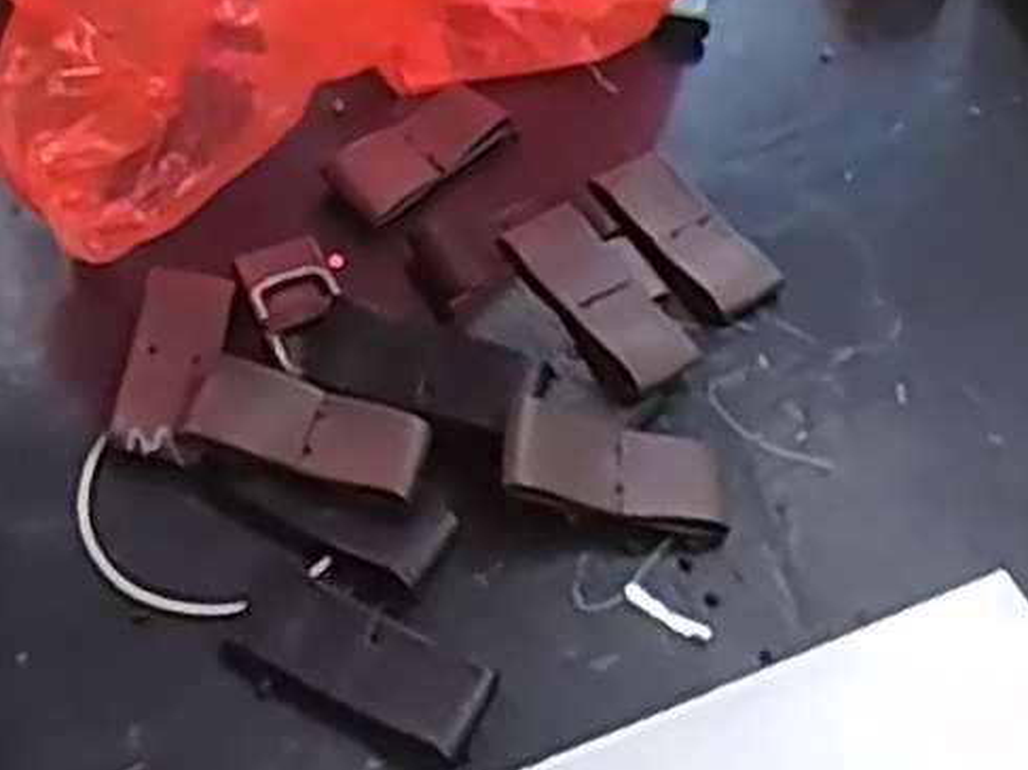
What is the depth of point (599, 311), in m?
0.434
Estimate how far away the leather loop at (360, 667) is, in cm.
37.0
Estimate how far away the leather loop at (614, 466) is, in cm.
39.9
